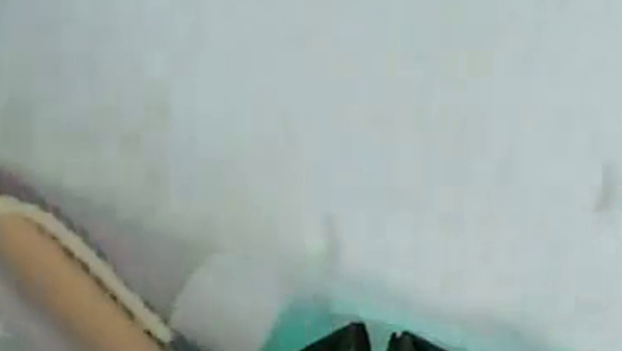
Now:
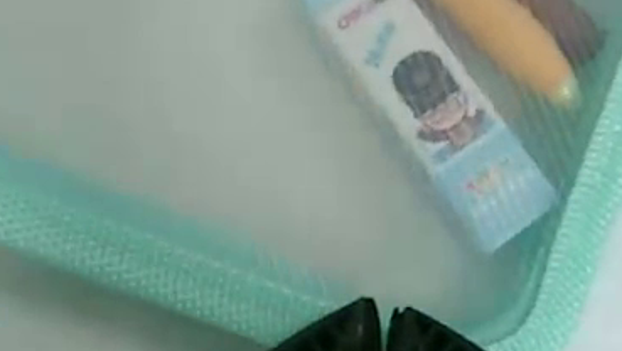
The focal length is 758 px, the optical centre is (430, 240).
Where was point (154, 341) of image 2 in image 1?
out of view
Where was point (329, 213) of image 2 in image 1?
out of view
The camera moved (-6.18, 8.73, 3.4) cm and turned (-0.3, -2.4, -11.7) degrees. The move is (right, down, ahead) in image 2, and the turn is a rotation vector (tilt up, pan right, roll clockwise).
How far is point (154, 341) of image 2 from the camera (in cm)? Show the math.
In image 1: out of view, so can't triangulate
Depth ≈ 14.7 cm
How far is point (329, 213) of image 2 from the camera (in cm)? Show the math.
In image 1: out of view, so can't triangulate
Depth ≈ 15.2 cm
